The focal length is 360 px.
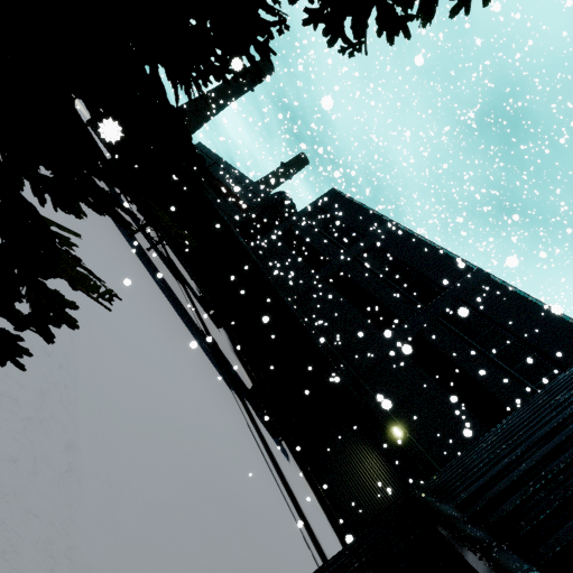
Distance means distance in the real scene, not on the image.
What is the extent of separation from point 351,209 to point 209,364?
21212 millimetres

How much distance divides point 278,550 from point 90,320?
6.51 m

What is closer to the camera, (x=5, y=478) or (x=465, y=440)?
(x=5, y=478)

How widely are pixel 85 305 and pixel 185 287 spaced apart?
46.4ft

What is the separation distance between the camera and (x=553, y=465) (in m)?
1.46

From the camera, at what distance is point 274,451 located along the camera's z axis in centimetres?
1285

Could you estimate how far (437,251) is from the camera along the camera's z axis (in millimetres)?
24363

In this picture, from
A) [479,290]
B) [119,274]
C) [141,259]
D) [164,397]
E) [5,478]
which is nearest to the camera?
[5,478]

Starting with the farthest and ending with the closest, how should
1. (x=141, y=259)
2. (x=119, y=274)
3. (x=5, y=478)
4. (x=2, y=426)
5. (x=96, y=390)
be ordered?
(x=141, y=259) → (x=119, y=274) → (x=96, y=390) → (x=2, y=426) → (x=5, y=478)

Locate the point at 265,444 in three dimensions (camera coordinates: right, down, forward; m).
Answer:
(-0.79, 5.84, 12.91)

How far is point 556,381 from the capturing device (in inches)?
119

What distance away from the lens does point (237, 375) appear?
16.9 metres

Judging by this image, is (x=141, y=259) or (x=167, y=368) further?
(x=141, y=259)

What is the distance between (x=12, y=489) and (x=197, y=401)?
22.5 ft

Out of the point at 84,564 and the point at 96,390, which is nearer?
the point at 84,564

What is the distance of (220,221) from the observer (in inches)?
626

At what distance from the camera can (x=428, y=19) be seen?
5.31ft

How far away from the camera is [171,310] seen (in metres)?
14.5

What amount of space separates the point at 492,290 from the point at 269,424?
15131 millimetres

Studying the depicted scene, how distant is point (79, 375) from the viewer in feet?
17.5

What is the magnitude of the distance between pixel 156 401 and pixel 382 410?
14.4 metres

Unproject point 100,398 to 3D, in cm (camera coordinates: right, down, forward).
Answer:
(-288, 174, 543)

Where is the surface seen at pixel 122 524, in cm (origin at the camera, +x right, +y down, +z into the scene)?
(-192, 279, 404)
